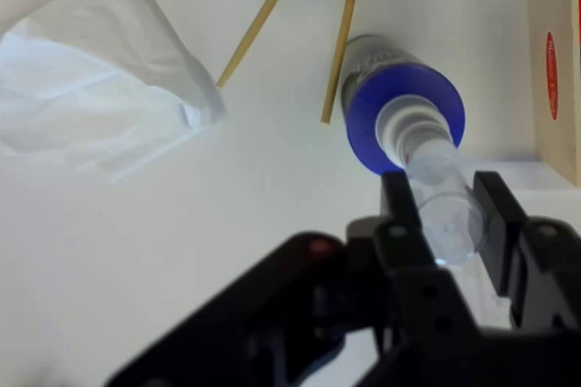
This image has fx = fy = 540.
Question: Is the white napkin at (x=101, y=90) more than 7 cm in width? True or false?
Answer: true

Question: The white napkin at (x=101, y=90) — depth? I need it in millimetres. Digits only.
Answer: 339

